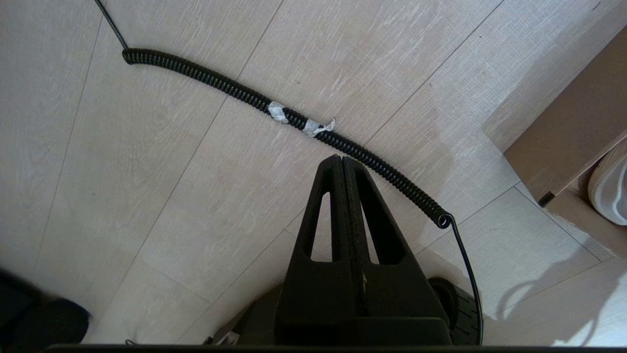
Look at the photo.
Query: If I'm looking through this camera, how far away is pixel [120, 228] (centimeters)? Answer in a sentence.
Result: The camera is separated from pixel [120, 228] by 67.5 cm.
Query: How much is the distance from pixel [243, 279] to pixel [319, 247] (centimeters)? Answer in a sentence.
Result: The real-world distance between pixel [243, 279] and pixel [319, 247] is approximately 21.4 cm.
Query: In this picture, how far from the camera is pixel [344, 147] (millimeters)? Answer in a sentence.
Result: In camera coordinates, pixel [344, 147] has a depth of 447 mm.
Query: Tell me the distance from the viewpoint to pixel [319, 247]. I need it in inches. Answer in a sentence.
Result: Pixel [319, 247] appears at a camera distance of 22.1 in.
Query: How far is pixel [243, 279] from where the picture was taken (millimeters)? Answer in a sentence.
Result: From the viewpoint of this photo, pixel [243, 279] is 670 mm away.
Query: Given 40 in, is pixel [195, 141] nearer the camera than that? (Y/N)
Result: Y
